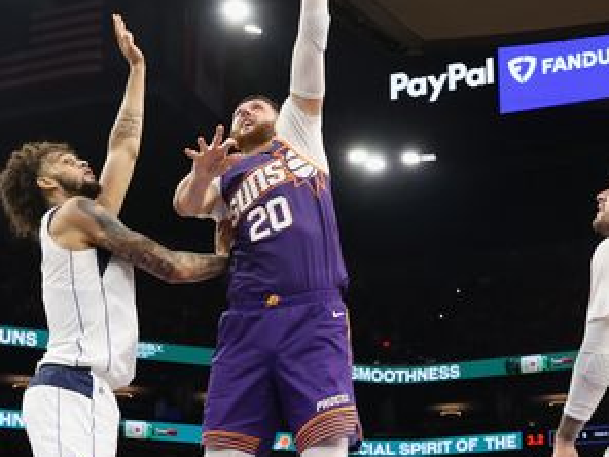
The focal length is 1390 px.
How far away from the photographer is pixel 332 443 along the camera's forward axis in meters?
5.66

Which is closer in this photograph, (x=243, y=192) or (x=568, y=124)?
(x=243, y=192)

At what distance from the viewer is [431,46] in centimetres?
1033

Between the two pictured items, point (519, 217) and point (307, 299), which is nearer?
point (307, 299)

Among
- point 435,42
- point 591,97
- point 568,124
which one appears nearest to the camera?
point 435,42

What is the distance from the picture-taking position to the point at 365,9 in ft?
32.3

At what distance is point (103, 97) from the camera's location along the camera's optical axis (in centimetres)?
2578

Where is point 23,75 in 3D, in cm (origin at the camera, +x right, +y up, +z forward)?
(-509, 279, 2594)

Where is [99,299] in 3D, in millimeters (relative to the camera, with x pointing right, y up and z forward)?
(-863, -302, 6003)

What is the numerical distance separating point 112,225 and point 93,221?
0.26 ft

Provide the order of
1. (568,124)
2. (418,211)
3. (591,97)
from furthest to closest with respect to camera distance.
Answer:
1. (418,211)
2. (568,124)
3. (591,97)

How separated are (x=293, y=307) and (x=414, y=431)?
30.5m

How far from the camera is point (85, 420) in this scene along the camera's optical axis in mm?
5760

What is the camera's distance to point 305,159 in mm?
6190

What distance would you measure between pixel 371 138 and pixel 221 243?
22399mm

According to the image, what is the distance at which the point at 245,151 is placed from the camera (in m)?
6.31

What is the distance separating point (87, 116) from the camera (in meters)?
27.6

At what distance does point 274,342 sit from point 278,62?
22.1m

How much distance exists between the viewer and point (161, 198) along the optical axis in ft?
110

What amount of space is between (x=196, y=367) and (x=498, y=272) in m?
8.91

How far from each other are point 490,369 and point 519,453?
7.50 feet

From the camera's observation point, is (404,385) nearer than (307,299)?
No

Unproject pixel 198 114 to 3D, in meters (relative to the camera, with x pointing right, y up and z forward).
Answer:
(-1.98, 2.15, 26.53)
